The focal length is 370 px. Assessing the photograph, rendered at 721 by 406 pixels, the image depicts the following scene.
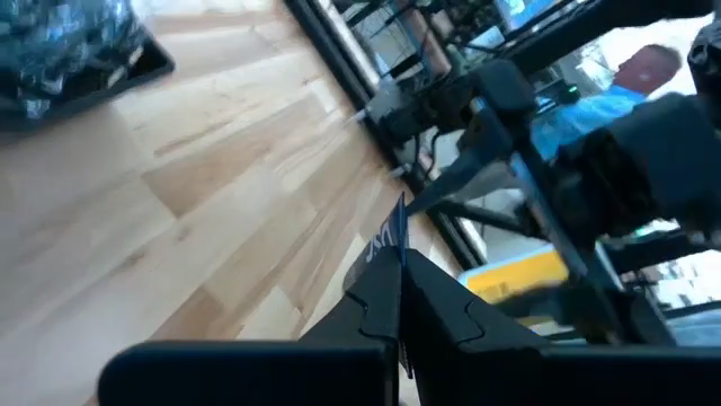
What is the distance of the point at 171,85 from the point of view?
30.7cm

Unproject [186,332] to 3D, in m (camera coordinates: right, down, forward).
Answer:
(-0.113, 0.081, 0.233)

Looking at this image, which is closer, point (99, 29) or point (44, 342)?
point (44, 342)

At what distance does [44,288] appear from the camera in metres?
0.185

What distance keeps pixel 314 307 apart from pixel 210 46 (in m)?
0.279

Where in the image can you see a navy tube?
[388, 230]

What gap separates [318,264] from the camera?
36.3 cm

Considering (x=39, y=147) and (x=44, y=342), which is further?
(x=39, y=147)

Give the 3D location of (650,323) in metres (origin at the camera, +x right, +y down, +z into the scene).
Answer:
(0.151, 0.061, 0.189)

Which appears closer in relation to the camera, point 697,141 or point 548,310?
point 697,141

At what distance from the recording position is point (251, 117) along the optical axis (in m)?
0.374

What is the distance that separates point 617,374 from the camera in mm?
35

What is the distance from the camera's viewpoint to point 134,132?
10.30 inches

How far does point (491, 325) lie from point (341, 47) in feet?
2.047

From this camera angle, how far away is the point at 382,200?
53.4cm

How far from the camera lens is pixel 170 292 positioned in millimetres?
235

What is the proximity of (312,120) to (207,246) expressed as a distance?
0.246 m

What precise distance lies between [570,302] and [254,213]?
249 mm
